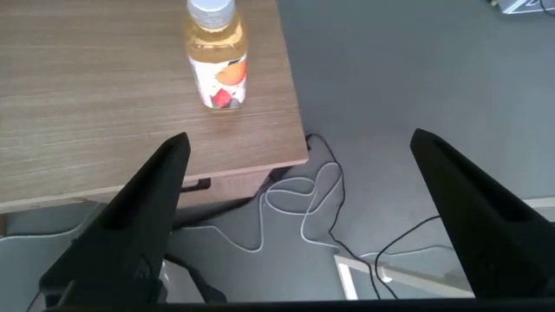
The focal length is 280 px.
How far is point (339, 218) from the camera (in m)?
1.17
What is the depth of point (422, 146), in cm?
11.1
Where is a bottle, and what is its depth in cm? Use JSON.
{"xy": [214, 27], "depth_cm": 24.7}
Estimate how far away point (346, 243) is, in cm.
115.6
